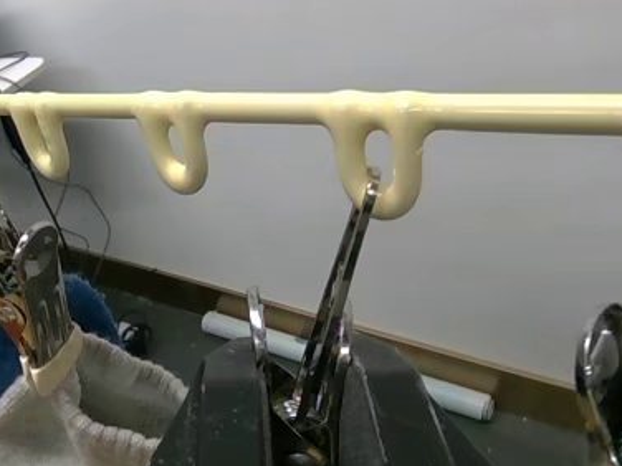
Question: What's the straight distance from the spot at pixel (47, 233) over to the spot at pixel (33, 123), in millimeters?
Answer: 34

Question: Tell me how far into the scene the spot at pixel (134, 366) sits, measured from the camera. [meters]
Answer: 0.198

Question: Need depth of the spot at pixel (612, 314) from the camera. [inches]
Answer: 4.8

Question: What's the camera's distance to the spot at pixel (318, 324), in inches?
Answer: 3.7

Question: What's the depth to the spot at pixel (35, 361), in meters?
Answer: 0.161

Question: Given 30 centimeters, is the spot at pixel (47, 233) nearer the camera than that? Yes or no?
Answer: yes

